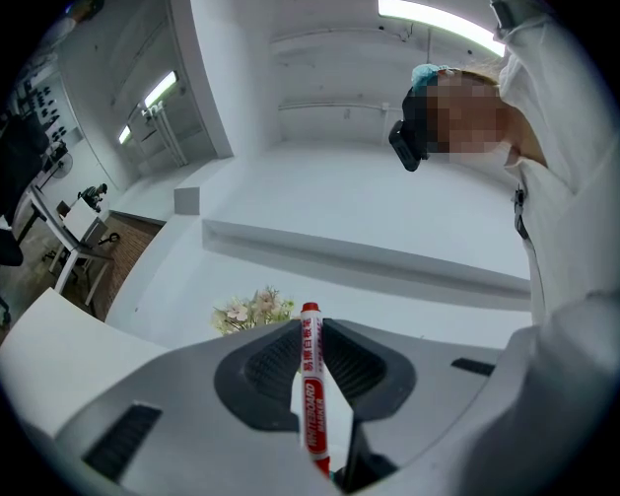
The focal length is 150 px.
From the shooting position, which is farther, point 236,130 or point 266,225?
point 236,130

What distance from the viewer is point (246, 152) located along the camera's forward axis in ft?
4.29

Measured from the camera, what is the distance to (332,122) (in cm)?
146.9

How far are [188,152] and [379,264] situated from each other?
372.6cm

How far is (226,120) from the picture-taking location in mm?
951

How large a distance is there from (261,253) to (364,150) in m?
1.45

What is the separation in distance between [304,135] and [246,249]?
1.72m

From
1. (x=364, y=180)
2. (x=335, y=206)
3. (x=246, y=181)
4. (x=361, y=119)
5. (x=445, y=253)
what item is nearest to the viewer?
(x=445, y=253)

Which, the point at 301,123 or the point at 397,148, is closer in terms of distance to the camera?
the point at 397,148

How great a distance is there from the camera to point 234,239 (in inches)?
39.02

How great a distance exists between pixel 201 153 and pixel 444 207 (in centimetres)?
358.2

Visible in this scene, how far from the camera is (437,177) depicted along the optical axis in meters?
0.95

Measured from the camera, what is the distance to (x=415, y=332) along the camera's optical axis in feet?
1.69

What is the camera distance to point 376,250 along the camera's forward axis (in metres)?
0.65

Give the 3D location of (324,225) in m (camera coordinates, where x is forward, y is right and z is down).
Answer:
(0.746, 0.075, -0.116)

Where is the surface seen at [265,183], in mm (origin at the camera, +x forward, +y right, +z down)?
(1088, -347, -504)

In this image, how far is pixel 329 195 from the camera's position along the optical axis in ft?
2.94
